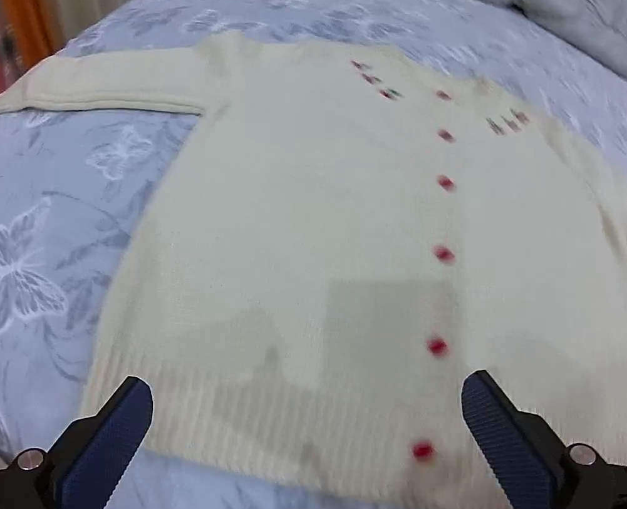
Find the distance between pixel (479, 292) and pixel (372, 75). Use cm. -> Approximately 32.3 centimeters.
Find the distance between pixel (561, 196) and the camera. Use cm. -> Approximately 38.9 centimeters.
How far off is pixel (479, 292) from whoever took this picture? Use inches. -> Approximately 11.3 inches.
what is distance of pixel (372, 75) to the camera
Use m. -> Approximately 0.464 meters.
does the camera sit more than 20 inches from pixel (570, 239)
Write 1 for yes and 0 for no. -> 0
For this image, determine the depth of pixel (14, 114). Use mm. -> Approximately 367 millimeters.
